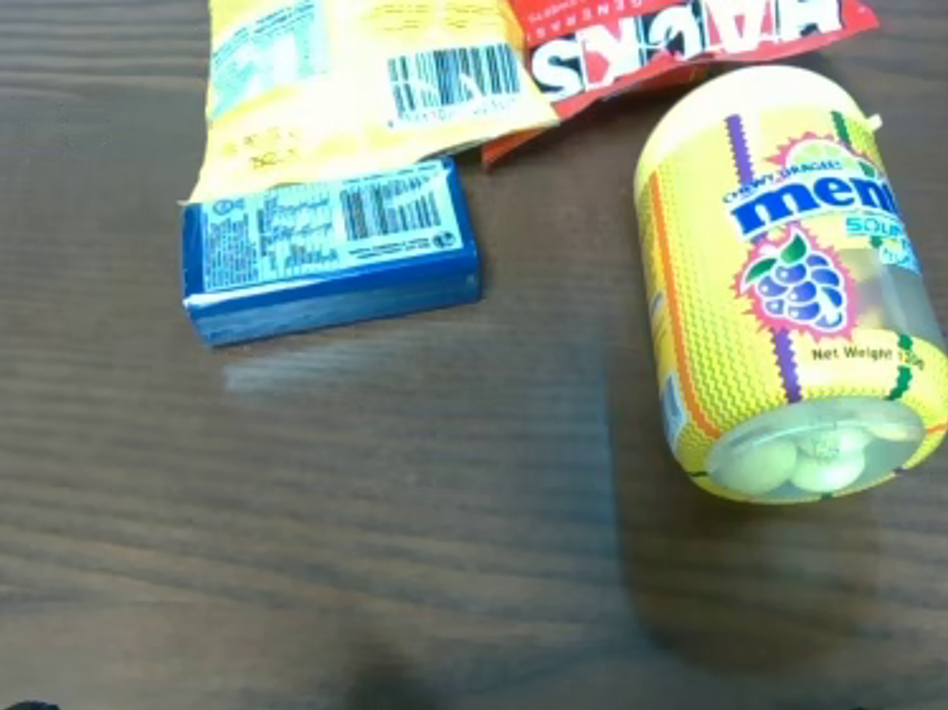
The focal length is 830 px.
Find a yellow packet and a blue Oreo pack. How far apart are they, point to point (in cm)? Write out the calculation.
Yellow packet: at (361, 84), depth ≈ 23.5 cm
Blue Oreo pack: at (330, 252), depth ≈ 21.4 cm
Difference across the image ≈ 5.3 cm
Depth difference = 23.5 - 21.4 = 2.1 cm
Straight-line distance = √(difference across the image² + depth difference²) = √(5.3² + 2.1²) = 5.7 cm
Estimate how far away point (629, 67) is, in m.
0.239
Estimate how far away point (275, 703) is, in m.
0.182
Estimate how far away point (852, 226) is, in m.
0.161
